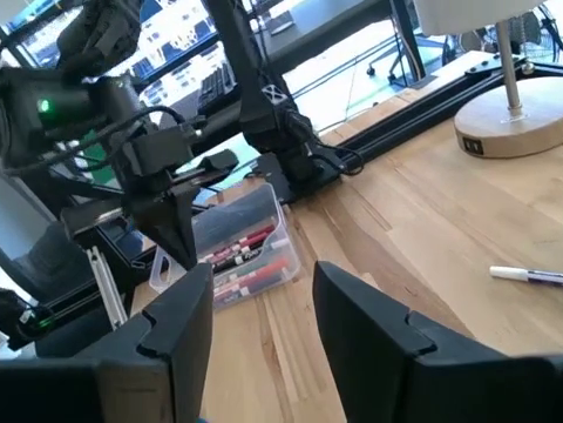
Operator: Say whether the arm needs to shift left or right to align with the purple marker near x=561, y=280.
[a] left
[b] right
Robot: b
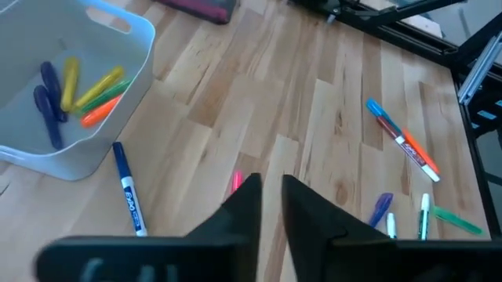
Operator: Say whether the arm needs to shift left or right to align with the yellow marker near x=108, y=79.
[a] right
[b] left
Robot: b
